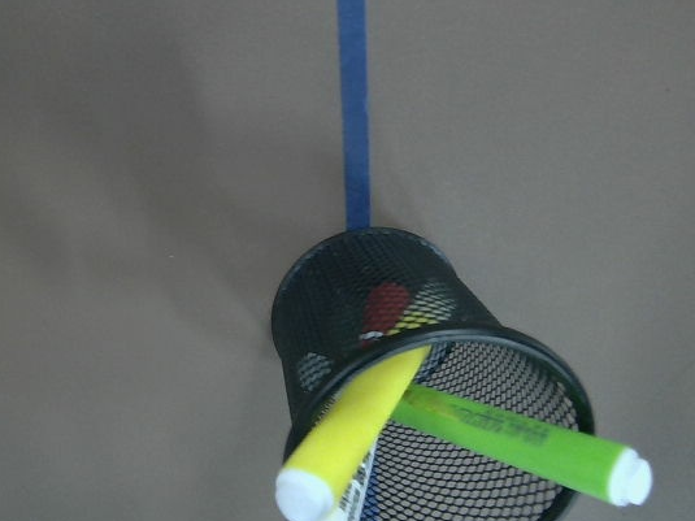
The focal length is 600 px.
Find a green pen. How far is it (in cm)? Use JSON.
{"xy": [604, 469], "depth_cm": 14.9}
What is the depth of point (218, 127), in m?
0.224
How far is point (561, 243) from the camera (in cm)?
25.3
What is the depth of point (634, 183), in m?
0.245
